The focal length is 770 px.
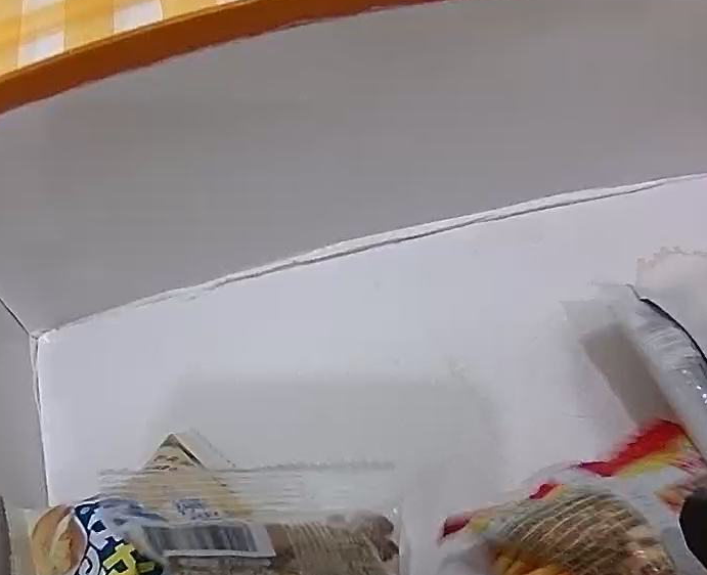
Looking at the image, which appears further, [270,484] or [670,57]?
[670,57]

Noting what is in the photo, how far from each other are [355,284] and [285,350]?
1.35 inches

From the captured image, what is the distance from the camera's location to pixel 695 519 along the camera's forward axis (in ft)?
0.458

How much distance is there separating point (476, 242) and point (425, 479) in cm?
9.1

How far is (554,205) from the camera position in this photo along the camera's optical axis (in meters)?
0.281

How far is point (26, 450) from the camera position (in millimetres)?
229

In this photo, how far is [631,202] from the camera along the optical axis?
0.283 meters

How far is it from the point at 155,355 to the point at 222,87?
0.102 metres

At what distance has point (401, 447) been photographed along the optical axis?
9.30 inches

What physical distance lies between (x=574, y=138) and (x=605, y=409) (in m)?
0.094

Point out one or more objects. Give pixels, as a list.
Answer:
- blue-labelled packet (96, 573)

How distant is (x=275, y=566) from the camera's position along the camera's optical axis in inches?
5.19

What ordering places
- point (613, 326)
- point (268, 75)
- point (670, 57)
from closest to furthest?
point (268, 75), point (670, 57), point (613, 326)

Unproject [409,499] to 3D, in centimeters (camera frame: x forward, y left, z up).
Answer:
(22.6, -1.8, -6.4)

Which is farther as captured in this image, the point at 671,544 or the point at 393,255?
the point at 393,255

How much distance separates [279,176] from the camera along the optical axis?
0.239 meters

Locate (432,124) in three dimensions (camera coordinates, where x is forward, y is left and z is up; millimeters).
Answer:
(237, -25, 52)

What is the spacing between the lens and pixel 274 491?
146 millimetres
